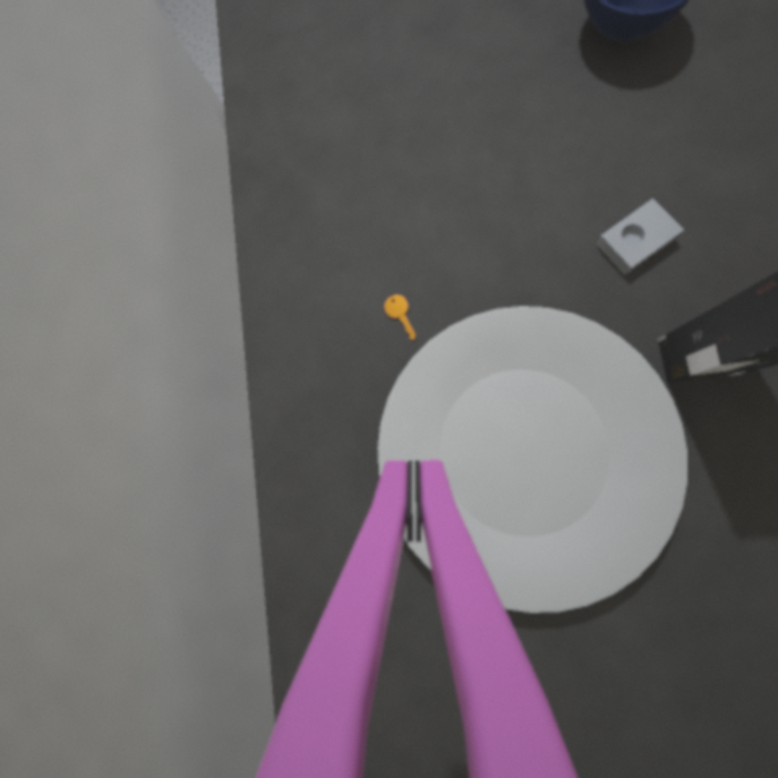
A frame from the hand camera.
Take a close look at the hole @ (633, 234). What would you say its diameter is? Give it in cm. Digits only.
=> 2
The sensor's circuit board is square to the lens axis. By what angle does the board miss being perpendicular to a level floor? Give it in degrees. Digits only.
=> 76
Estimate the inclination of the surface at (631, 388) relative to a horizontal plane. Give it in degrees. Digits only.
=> 20
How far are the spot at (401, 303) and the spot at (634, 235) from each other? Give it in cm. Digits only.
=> 24
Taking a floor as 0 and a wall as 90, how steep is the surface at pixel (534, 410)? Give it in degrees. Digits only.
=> 0
